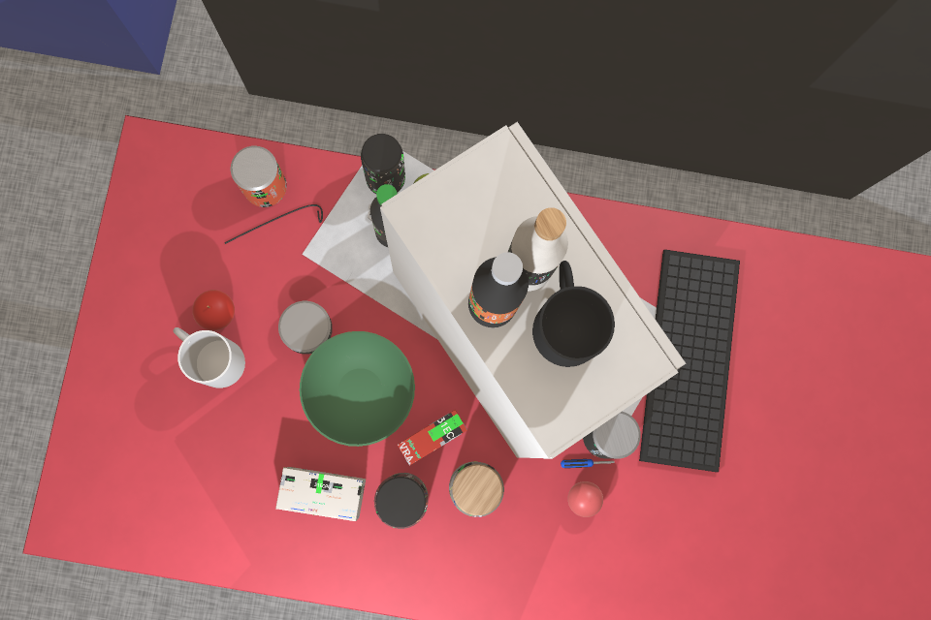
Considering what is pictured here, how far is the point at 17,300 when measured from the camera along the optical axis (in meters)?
2.40

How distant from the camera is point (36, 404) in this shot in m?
2.36

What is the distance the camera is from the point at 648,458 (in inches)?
62.04

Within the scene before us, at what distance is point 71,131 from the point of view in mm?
2464

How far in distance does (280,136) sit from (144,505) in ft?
3.95

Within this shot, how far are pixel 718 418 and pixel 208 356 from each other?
0.84 meters

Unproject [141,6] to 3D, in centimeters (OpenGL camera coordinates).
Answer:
(-76.8, 72.0, -228.3)

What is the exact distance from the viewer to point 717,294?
162.1cm

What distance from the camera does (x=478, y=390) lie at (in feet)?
4.86

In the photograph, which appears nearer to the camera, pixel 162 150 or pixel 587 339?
pixel 587 339

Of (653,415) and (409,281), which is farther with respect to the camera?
(653,415)

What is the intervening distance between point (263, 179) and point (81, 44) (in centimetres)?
113.9

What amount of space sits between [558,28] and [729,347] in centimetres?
69.2

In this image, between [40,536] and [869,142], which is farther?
[869,142]

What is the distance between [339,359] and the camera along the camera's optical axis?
1581 mm

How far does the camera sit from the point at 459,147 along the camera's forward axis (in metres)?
2.49

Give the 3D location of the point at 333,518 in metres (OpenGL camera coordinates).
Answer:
(-0.214, -0.338, -1.557)
